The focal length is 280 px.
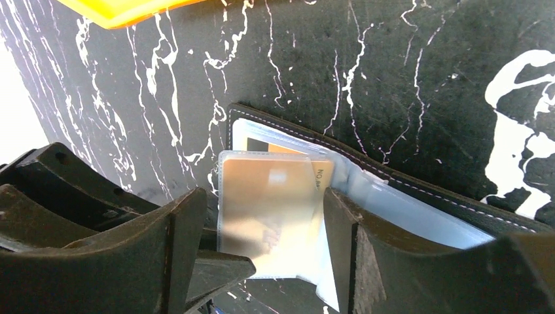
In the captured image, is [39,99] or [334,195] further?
[39,99]

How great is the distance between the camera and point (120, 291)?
0.220 feet

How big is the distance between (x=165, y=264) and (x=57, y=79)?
0.34 m

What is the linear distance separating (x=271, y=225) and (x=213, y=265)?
3.6 cm

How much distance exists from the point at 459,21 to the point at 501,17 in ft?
0.04

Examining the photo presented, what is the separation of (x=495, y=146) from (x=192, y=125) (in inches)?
6.91

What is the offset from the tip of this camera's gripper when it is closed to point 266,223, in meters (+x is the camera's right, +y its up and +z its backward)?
(0.001, -0.016, -0.003)

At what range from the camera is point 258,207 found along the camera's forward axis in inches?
5.82

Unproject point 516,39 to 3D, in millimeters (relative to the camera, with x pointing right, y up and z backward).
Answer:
(74, 37, -87)

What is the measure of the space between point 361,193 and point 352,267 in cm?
4.5

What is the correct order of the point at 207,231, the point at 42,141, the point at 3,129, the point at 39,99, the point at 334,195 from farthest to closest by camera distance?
the point at 42,141 → the point at 3,129 → the point at 39,99 → the point at 207,231 → the point at 334,195

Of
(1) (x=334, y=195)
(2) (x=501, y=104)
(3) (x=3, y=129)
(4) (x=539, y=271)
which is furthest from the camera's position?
(3) (x=3, y=129)

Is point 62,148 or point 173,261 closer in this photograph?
point 173,261

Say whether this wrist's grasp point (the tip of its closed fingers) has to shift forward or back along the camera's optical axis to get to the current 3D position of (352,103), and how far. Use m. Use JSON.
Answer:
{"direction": "back", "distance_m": 0.023}

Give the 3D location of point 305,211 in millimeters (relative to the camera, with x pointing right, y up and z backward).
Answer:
(15, -27, -151)

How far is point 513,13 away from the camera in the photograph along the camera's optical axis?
85 millimetres

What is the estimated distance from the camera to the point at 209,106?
185 millimetres

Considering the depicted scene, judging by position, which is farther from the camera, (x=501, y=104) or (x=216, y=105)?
(x=216, y=105)

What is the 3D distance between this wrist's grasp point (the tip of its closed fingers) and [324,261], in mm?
56

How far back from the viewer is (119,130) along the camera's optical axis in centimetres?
28.2

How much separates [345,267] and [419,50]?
84 mm

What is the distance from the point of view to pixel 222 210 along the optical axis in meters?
0.15

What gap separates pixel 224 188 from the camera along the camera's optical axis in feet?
0.47

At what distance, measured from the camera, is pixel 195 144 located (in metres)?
0.21

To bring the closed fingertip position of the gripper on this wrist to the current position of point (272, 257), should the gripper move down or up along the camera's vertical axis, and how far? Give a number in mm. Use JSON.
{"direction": "down", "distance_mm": 38}

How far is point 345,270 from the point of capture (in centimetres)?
10.4

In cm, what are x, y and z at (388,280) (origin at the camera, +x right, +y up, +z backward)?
(2.6, -2.8, -6.5)
